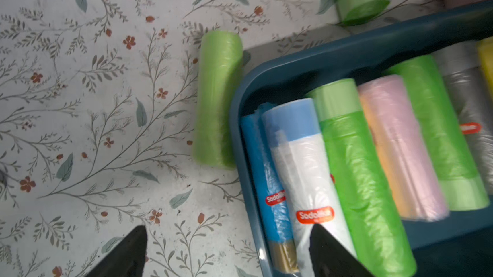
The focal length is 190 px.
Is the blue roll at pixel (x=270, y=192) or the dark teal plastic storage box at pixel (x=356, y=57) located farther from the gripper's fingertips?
dark teal plastic storage box
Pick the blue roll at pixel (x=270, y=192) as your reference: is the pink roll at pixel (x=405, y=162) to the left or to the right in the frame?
right
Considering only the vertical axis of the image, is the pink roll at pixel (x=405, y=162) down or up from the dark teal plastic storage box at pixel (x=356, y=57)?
down
